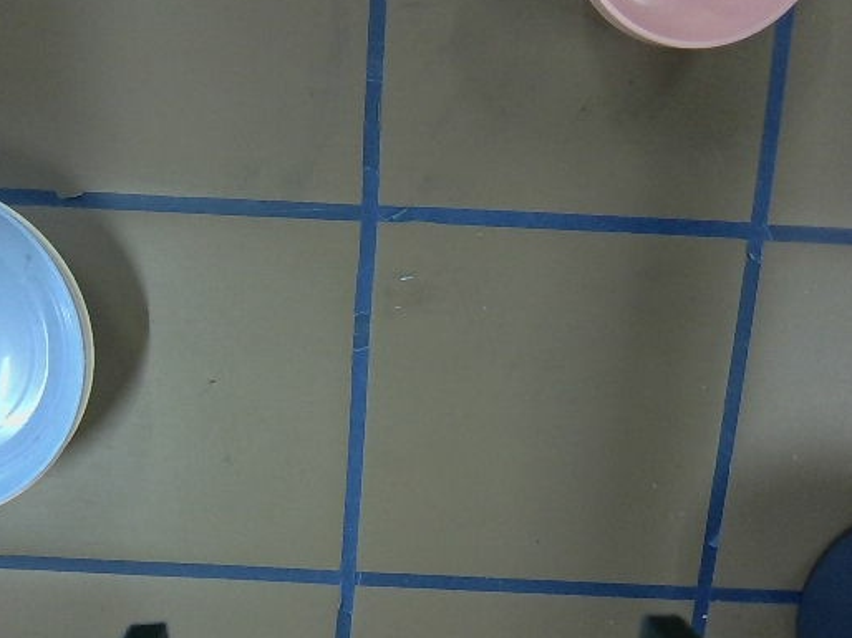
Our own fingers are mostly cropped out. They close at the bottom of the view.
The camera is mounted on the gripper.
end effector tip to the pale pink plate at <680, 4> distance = 42.1 centimetres
